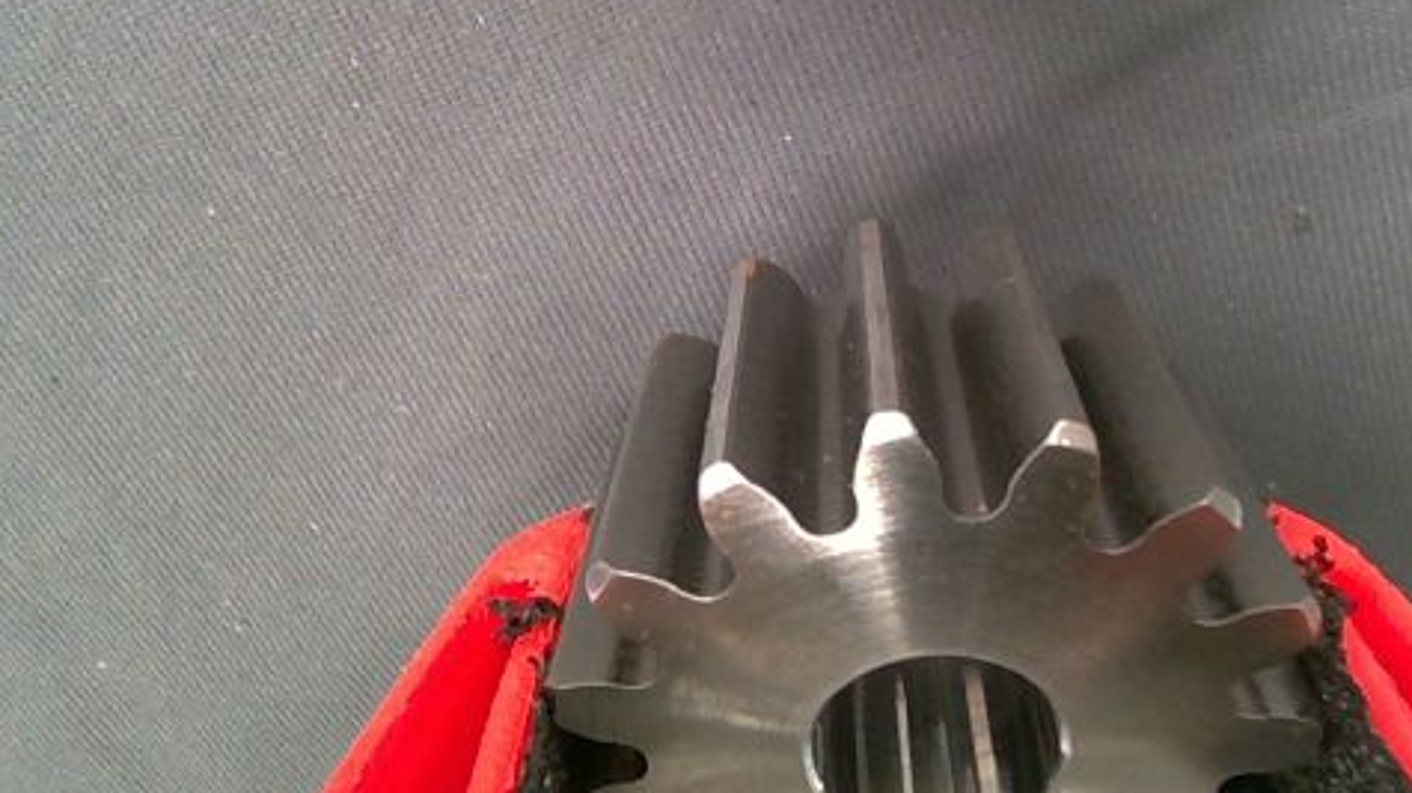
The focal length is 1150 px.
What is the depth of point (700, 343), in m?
0.096
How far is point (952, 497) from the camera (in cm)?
6.7
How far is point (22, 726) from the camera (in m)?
0.161
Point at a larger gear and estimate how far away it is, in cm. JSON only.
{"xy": [940, 625], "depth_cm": 6.8}
